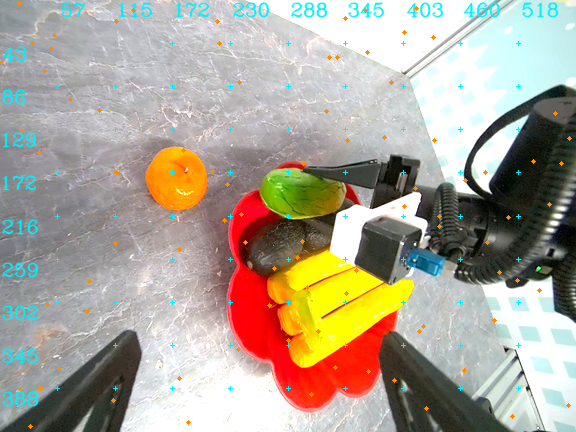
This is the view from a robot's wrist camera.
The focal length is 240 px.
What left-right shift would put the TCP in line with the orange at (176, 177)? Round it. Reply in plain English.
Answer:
About 3 in left, I think.
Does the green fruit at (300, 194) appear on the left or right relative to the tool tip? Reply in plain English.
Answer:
Right, no doubt.
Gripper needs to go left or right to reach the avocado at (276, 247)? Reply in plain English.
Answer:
Should be right.
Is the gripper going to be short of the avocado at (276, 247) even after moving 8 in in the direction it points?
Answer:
No.
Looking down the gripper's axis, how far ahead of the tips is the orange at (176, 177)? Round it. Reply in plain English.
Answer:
6 in ahead.
